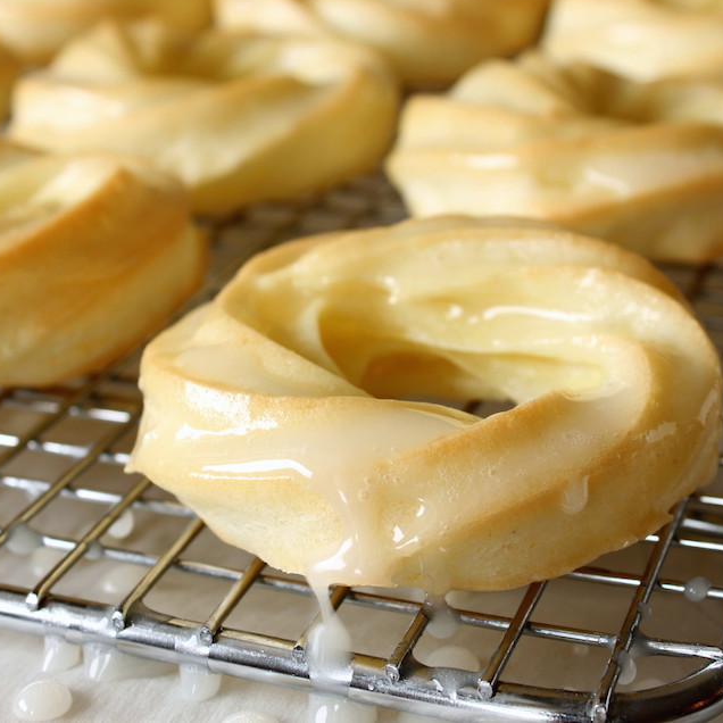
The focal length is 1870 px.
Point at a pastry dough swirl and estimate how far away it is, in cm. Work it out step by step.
Location: (412, 464)
Edge pixels: (142, 422), (719, 395)
Size in pixels = √((719 − 142)² + (422 − 395)²) = 578 px
Real size ≈ 8.0 cm
Depth = focal length × real size ÷ size in pixels = 1870 × 8.0 ÷ 578 = 25.9 cm
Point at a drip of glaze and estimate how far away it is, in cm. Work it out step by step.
Location: (329, 648)
Edge pixels: (325, 587), (332, 687)
Size in pixels = √((332 − 325)² + (687 − 587)²) = 100 px
Real size ≈ 1.2 cm
Depth = focal length × real size ÷ size in pixels = 1870 × 1.2 ÷ 100 = 22.4 cm
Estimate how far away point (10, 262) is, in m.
0.300
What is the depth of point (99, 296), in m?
0.312
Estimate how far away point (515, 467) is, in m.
0.244
